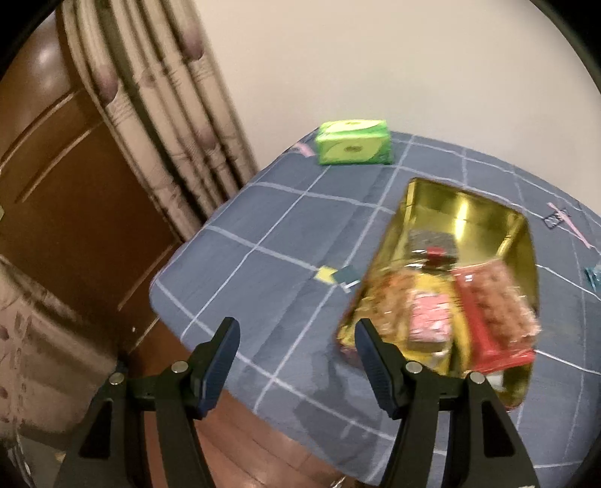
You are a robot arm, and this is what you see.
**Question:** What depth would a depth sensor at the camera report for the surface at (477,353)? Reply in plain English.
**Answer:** Roughly 0.120 meters.

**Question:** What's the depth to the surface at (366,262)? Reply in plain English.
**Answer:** Roughly 0.251 meters from the viewpoint.

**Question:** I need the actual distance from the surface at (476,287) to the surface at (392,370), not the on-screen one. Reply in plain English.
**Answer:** Close to 0.144 meters.

